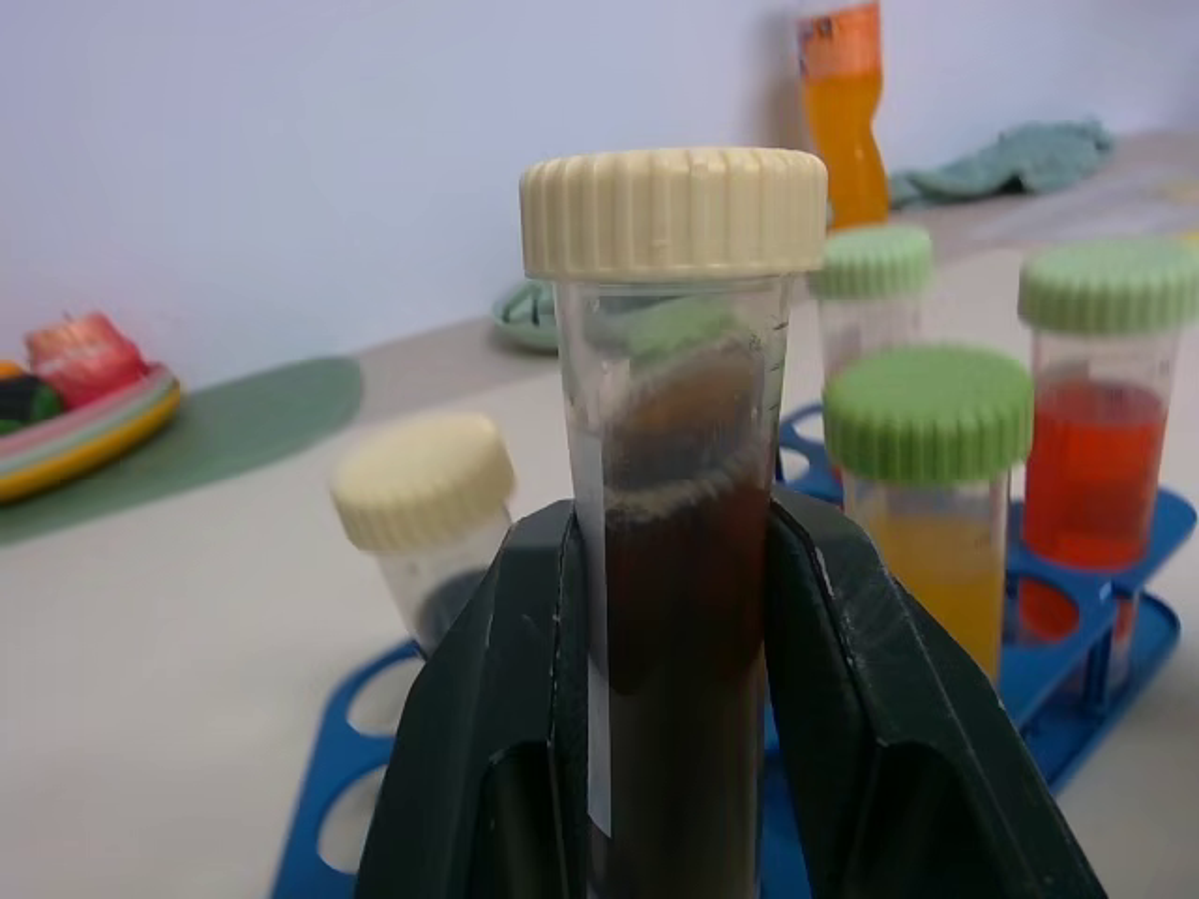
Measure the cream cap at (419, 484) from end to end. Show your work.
Real span ≈ 3.3 cm
Opposite edges: (339, 511), (508, 455)
Apparent span = √((508 - 339)² + (511 - 455)²) = 178 px
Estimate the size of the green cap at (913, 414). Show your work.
Real span ≈ 3.3 cm
Opposite edges: (825, 414), (1031, 414)
Apparent span = 1031 - 825 = 206 px
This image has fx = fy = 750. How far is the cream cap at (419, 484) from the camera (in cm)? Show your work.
Distance from the camera = focal length · real span / apparent span = 750 · 3.3 / 178 = 13.9 cm
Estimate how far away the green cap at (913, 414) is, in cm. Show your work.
Distance from the camera = focal length · real span / apparent span = 750 · 3.3 / 206 = 12.0 cm
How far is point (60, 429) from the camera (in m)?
0.466
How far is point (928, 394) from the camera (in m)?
0.127
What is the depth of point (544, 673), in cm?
6.4
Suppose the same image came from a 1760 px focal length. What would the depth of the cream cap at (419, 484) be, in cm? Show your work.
Distance from the camera = focal length · real span / apparent span = 1760 · 3.3 / 178 = 32.6 cm
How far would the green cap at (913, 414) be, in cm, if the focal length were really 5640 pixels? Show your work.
Distance from the camera = focal length · real span / apparent span = 5640 · 3.3 / 206 = 90.3 cm
